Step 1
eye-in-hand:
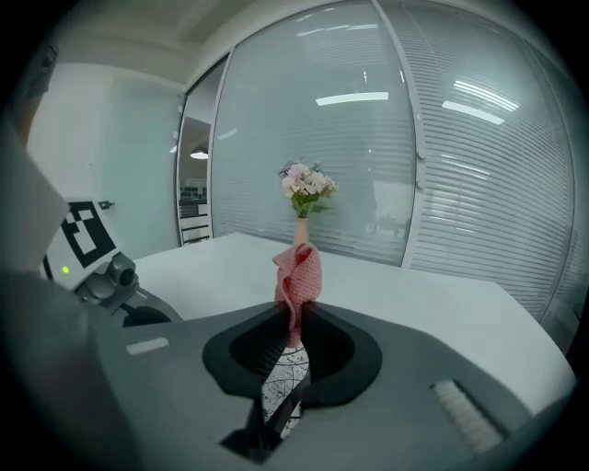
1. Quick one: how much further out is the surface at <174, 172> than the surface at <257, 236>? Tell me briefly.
by 50.4 centimeters
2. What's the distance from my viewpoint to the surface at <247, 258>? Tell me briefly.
About 42.3 centimeters.
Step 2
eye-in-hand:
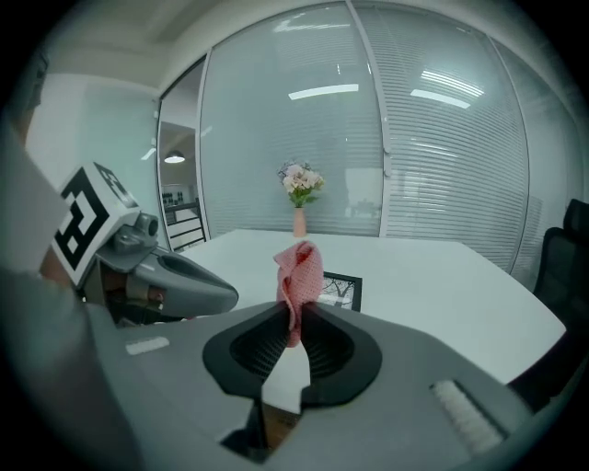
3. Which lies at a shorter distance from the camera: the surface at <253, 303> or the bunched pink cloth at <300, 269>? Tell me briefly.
Should be the bunched pink cloth at <300, 269>.
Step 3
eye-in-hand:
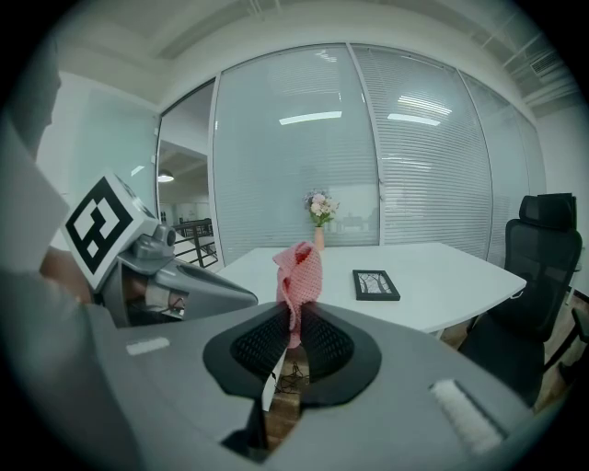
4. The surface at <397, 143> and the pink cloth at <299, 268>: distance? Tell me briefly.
About 94.6 centimeters, straight-line.
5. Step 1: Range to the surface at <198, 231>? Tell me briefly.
Depth: 188.9 centimeters.
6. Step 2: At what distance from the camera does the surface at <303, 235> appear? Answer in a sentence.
The camera is 60.0 centimeters from the surface at <303, 235>.
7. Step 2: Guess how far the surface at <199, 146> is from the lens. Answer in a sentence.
It's 74.4 centimeters away.
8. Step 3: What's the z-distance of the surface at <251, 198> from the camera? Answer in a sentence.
The camera is 84.4 centimeters from the surface at <251, 198>.
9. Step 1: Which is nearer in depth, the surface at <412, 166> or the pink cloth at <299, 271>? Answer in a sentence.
The pink cloth at <299, 271> is in front.
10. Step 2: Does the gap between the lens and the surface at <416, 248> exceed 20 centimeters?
yes
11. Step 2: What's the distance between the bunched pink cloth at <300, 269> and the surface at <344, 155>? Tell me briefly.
Best guess: 59.3 centimeters.
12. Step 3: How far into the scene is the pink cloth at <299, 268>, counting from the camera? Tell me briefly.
Looks like 11.0 centimeters.
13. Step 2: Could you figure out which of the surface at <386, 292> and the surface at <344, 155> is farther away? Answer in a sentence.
The surface at <344, 155> is the farther one.
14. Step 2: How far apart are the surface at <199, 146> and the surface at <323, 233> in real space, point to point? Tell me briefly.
99.4 centimeters or so.
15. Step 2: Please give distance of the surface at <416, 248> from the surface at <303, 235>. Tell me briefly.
About 45.7 centimeters.
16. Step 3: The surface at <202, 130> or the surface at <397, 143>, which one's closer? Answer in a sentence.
It's the surface at <397, 143>.
